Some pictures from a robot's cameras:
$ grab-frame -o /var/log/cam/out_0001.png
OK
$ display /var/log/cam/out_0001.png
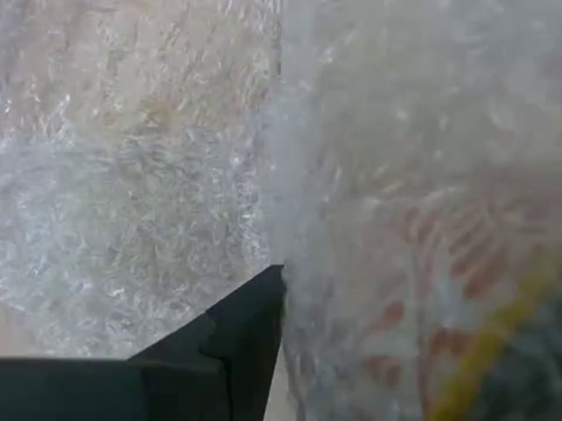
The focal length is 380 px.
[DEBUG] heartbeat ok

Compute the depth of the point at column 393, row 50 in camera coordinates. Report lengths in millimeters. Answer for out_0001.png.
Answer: Roughly 127 mm from the viewpoint.
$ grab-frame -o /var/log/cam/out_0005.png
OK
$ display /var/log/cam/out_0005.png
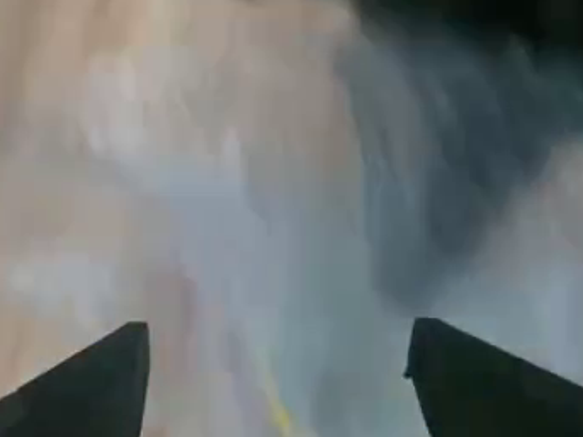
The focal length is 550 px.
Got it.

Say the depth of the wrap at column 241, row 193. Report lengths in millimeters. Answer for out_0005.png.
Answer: Looks like 282 mm.
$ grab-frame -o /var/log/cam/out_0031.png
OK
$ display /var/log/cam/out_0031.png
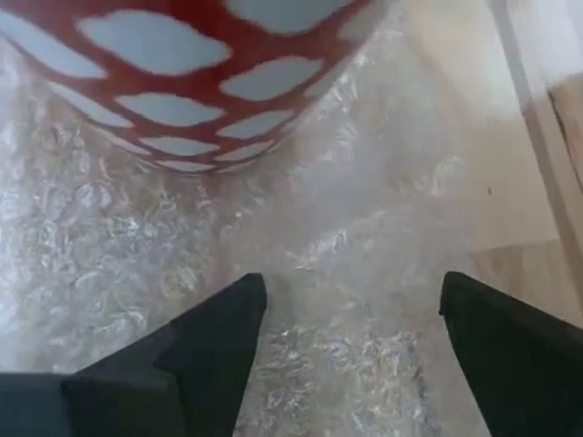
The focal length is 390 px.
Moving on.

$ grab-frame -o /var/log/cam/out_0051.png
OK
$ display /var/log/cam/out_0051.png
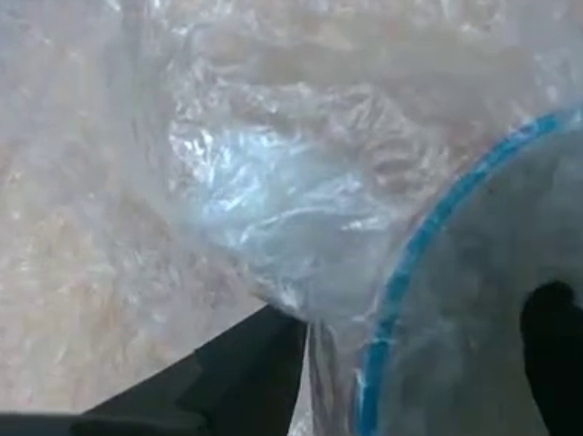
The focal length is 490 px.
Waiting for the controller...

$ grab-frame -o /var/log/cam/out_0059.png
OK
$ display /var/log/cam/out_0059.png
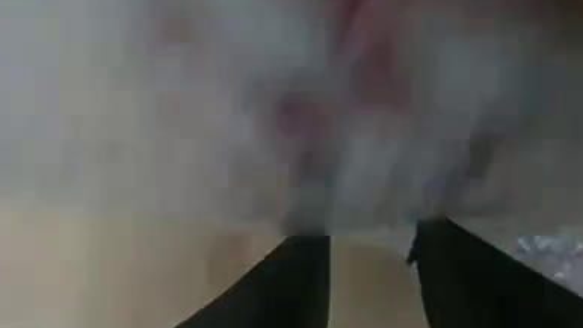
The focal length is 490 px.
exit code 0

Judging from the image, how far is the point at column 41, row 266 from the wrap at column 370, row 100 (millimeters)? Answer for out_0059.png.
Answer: Best guess: 93 mm.
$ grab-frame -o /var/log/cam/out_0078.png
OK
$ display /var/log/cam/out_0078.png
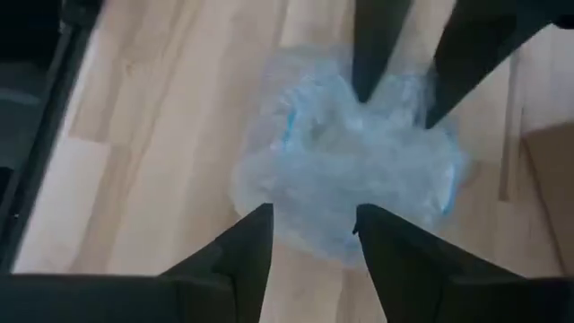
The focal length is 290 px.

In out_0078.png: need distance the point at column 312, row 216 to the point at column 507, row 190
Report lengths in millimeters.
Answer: It's about 185 mm.
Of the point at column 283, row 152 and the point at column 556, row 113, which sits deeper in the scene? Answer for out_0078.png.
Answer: I'd go with the point at column 556, row 113.
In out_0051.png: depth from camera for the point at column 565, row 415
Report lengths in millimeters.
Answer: Estimated at 78 mm.
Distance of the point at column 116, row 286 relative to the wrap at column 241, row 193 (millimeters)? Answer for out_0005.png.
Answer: Best guess: 78 mm.
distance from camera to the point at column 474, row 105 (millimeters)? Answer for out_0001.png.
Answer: 122 mm, roughly.
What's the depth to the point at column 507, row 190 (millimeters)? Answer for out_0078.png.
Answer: Close to 261 mm.
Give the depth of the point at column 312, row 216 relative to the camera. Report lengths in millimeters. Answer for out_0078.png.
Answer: 223 mm or so.
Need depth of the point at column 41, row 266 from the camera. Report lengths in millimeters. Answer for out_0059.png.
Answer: It's about 129 mm away.
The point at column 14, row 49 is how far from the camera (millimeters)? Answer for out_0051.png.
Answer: The point at column 14, row 49 sits about 153 mm away.
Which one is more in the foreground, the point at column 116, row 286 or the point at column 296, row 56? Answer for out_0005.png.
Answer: Closer: the point at column 116, row 286
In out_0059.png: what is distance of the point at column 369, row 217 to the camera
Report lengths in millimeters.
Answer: I'd estimate 123 mm.
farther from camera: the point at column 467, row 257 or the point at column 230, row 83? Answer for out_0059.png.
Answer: The point at column 230, row 83 sits farther back.
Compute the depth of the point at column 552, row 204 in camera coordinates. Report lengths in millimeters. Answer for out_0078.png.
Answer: It's 261 mm away.
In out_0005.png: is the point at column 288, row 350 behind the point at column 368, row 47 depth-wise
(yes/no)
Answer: No
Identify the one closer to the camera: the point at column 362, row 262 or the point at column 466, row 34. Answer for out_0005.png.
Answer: The point at column 466, row 34 is closer.
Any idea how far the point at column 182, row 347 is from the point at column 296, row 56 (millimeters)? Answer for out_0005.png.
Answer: It comes to 167 mm.
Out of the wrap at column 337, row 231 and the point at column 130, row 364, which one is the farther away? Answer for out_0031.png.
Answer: My answer is the wrap at column 337, row 231.
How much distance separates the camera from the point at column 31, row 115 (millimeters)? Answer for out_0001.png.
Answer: Roughly 126 mm.
